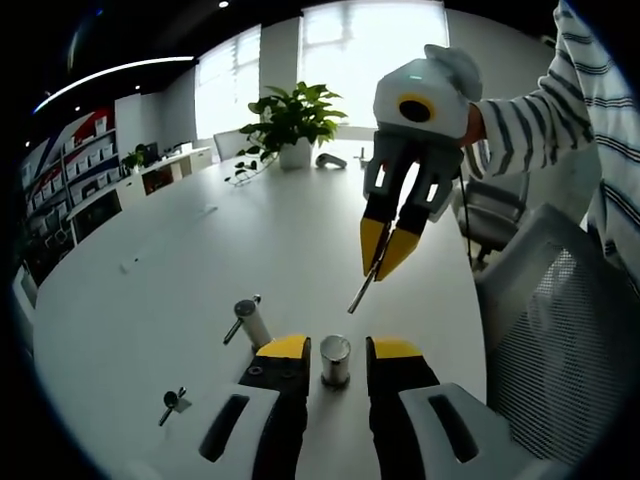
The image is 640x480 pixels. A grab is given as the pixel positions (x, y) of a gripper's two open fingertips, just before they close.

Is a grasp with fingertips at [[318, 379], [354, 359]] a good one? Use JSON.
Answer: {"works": true}

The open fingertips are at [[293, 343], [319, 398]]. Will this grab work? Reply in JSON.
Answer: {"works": false, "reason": "slips"}

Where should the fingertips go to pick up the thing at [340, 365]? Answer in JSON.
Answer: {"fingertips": [[307, 364], [358, 365]]}

